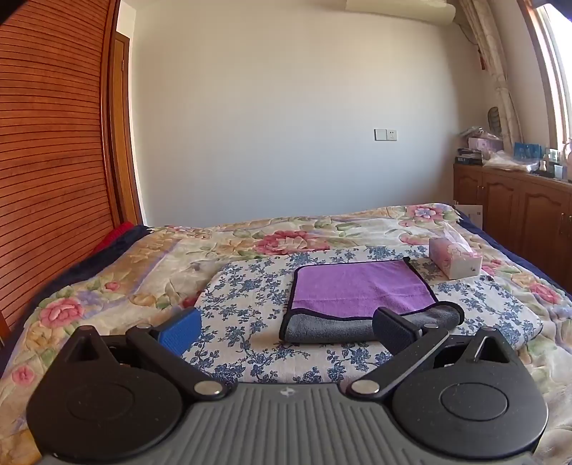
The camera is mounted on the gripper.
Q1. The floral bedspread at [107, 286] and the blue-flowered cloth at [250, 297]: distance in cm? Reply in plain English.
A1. The distance of the floral bedspread at [107, 286] from the blue-flowered cloth at [250, 297] is about 42.3 cm.

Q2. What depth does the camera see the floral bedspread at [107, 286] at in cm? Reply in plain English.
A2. From the viewpoint of this photo, the floral bedspread at [107, 286] is 60.5 cm away.

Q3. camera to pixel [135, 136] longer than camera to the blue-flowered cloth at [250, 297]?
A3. yes

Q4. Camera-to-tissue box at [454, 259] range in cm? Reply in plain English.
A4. Looking through the camera, the tissue box at [454, 259] is about 51.5 cm away.

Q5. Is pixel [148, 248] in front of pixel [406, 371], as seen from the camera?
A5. no

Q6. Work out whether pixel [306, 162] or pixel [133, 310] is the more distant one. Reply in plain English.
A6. Looking at pixel [306, 162] and pixel [133, 310], the one further back is pixel [306, 162].

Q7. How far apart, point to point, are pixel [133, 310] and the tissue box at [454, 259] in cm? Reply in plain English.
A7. The distance from pixel [133, 310] to the tissue box at [454, 259] is 75.4 cm.

